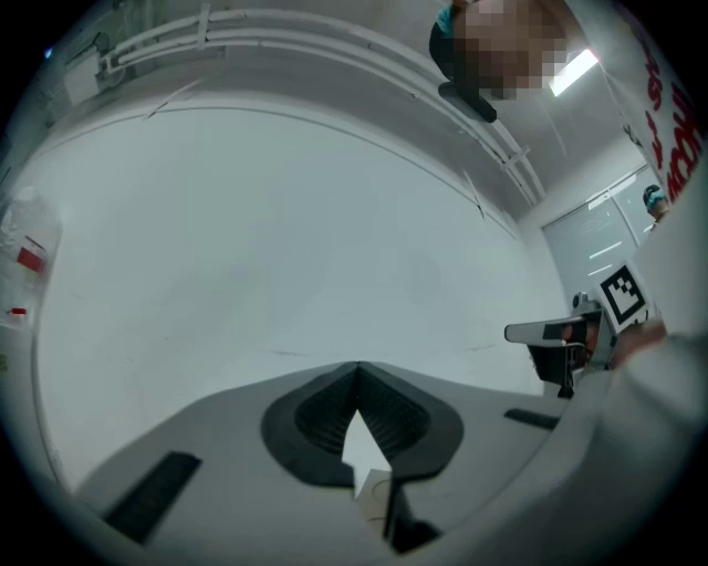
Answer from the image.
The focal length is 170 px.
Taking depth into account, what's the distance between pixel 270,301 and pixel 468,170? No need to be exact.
2018mm
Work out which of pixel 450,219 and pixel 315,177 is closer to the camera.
Pixel 315,177
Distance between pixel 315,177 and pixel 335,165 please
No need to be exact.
118mm
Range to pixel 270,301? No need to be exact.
342mm
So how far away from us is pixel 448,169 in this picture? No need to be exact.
1098mm
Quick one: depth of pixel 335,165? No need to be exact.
544mm
